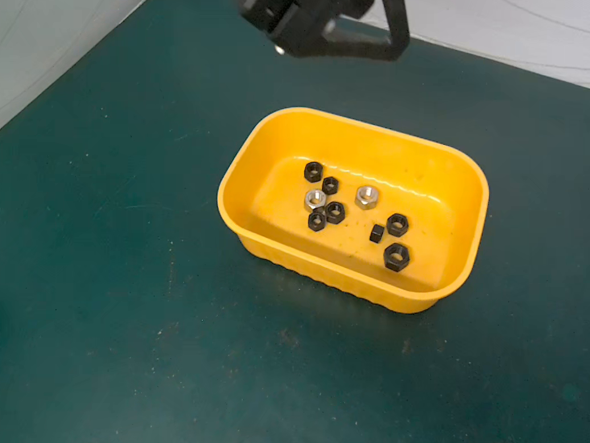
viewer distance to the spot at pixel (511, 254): 16.2 in
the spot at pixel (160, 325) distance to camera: 15.1 in
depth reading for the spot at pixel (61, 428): 13.1 in
